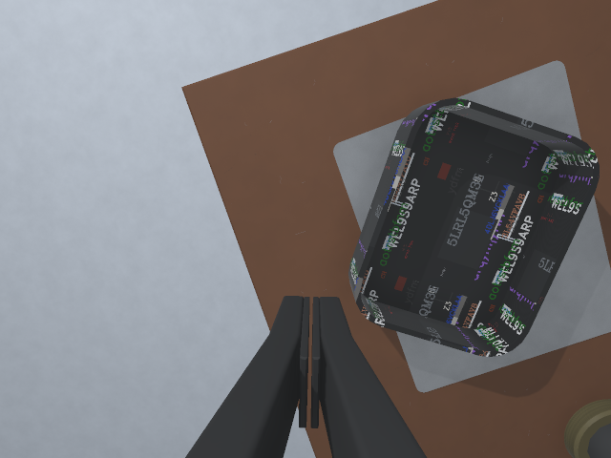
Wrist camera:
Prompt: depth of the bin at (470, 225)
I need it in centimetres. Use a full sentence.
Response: From where the picture was taken, the bin at (470, 225) is about 42.2 centimetres away.

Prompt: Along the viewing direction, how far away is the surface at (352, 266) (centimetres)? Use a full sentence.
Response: The surface at (352, 266) is at a depth of 41.5 centimetres.

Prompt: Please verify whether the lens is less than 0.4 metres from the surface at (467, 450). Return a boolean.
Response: false

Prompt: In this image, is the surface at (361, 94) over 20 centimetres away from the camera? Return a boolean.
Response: true

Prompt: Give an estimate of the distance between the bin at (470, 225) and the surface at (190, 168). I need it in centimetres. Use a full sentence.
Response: Taking depth into account, the bin at (470, 225) and the surface at (190, 168) are 107.7 centimetres apart.

